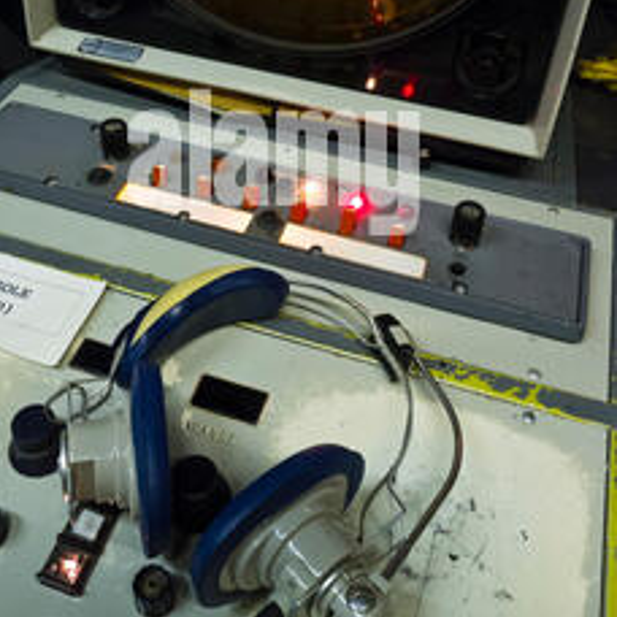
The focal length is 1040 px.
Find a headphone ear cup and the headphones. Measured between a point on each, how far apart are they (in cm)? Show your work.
Headphone ear cup: at (152, 458), depth ≈ 50.8 cm
Headphones: at (271, 504), depth ≈ 49.3 cm
Offset across the image ≈ 6.1 cm
Depth offset = 50.8 - 49.3 = 1.5 cm
Distance = √(offset across the image² + depth offset²) = √(6.1² + 1.5²) = 6.3 cm
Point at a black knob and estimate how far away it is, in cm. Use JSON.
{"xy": [198, 493], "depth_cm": 54.2}
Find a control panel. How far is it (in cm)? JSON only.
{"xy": [288, 217], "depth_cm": 74.5}
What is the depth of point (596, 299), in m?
0.701
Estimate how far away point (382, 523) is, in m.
0.567
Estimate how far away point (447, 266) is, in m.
0.711
